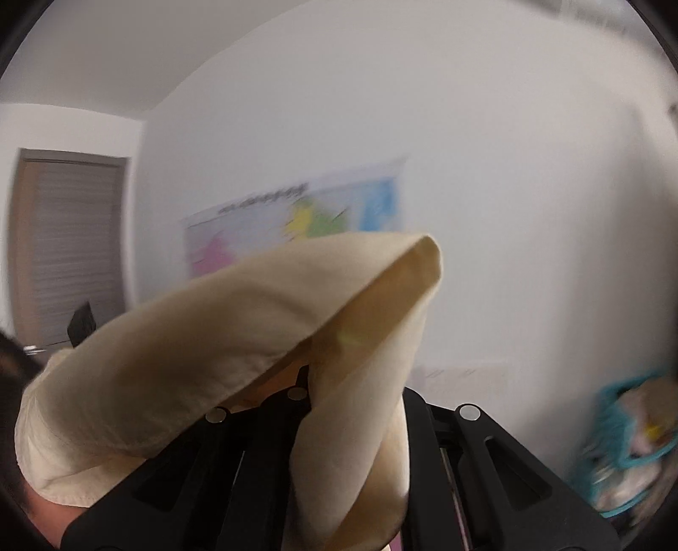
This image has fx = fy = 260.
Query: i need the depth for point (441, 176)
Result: Approx. 0.573 m.
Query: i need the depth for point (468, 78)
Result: Approx. 0.485 m.
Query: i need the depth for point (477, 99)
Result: Approx. 0.490 m.
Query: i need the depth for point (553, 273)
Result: Approx. 0.496 m.
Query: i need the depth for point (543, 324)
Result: Approx. 0.522 m.
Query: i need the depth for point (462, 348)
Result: Approx. 0.618 m.
